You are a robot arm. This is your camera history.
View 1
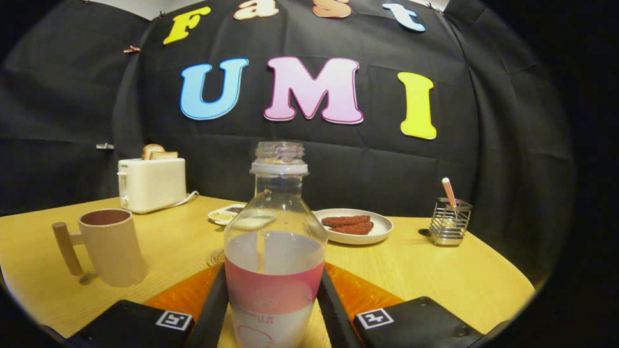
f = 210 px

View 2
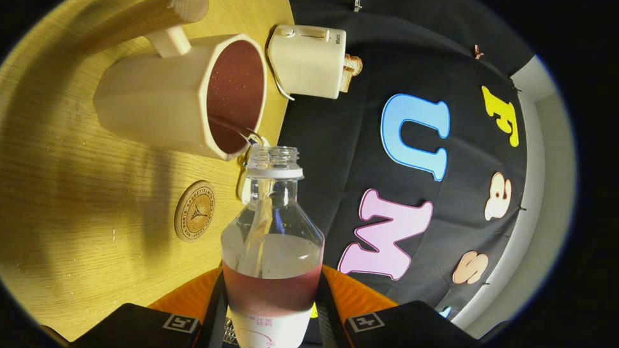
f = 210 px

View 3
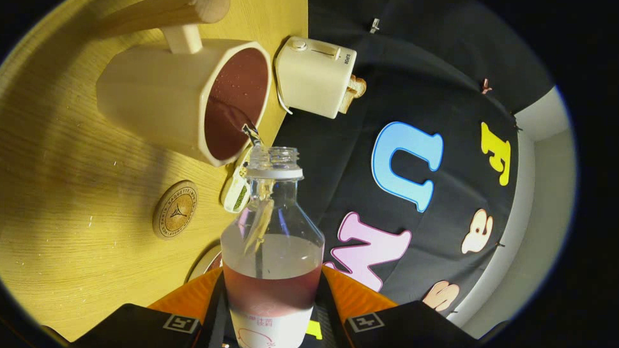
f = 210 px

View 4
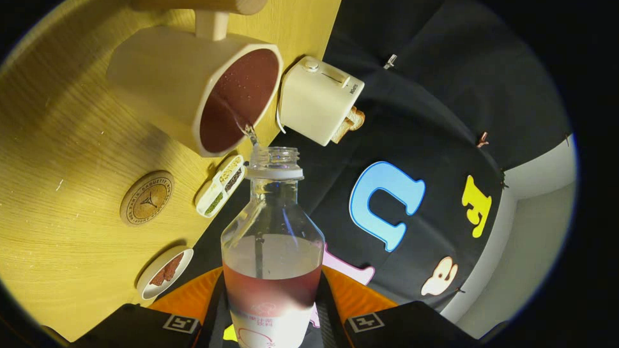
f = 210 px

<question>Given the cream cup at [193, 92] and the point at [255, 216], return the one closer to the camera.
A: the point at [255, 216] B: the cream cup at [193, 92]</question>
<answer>B</answer>
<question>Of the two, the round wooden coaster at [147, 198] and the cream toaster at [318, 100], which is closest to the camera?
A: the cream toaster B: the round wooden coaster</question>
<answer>B</answer>
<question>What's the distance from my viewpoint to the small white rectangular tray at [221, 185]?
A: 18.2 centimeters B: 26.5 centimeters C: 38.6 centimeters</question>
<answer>C</answer>
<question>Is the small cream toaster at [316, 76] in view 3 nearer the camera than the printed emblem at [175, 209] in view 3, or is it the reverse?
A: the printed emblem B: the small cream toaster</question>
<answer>A</answer>
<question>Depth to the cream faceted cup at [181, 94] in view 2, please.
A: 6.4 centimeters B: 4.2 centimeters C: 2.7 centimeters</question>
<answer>A</answer>
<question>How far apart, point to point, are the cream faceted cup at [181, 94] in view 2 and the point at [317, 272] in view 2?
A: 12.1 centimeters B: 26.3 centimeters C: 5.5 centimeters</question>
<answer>A</answer>
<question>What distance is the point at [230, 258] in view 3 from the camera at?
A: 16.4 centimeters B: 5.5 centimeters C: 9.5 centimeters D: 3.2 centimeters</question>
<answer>C</answer>
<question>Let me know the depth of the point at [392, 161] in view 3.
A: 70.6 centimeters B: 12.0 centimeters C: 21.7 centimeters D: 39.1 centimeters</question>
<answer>A</answer>
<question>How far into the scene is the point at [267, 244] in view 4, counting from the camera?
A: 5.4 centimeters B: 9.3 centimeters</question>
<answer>B</answer>
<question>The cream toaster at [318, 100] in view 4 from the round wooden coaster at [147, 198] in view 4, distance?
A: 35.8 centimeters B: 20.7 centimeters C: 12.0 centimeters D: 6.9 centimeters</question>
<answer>A</answer>
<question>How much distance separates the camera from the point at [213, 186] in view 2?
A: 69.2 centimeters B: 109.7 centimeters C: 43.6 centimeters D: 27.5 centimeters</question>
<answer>D</answer>
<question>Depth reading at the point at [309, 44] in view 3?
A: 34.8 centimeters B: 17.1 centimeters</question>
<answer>A</answer>
